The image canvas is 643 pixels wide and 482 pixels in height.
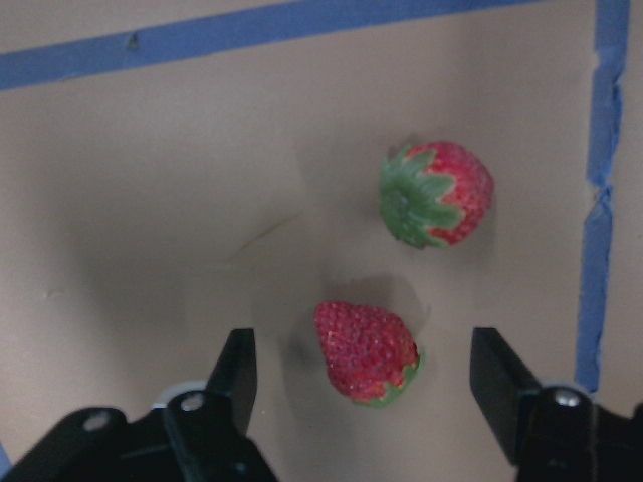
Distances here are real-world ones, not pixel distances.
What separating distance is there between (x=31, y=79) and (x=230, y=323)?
0.098m

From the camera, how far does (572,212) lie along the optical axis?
0.511ft

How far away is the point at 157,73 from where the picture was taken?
0.451 feet

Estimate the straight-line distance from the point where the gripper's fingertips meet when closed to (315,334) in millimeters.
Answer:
20

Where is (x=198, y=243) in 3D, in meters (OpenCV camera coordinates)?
(-0.044, 0.002, 0.156)

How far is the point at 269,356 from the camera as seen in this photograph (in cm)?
17.3

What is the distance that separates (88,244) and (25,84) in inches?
2.03

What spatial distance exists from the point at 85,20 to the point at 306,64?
0.208ft

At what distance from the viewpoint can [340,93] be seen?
141 millimetres

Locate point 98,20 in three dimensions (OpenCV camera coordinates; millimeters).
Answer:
(-65, -62, 132)

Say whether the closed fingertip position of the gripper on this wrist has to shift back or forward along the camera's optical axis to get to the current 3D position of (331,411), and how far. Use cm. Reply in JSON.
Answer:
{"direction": "forward", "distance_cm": 2.4}

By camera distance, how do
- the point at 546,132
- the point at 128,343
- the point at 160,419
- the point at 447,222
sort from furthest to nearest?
the point at 128,343 > the point at 546,132 > the point at 447,222 > the point at 160,419

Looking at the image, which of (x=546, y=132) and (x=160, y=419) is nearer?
(x=160, y=419)

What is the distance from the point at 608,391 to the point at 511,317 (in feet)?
0.178

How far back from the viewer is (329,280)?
0.534 feet

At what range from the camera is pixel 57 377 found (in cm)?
17.5

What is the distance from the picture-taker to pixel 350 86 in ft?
0.460

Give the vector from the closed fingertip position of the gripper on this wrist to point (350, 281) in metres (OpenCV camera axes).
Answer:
(-0.004, -0.024, 0.004)

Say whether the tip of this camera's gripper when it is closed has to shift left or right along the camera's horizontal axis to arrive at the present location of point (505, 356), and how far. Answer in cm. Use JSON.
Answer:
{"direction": "right", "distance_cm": 3.7}

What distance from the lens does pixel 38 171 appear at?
0.482ft

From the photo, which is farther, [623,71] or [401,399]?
[401,399]

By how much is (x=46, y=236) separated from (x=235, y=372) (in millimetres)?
83

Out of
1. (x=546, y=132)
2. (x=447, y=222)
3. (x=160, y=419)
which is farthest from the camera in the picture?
(x=546, y=132)

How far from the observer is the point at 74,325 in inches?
6.57

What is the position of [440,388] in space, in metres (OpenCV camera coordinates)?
(0.043, 0.057, 0.180)

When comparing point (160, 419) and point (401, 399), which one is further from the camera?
point (401, 399)

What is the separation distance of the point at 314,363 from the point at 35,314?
3.96 inches
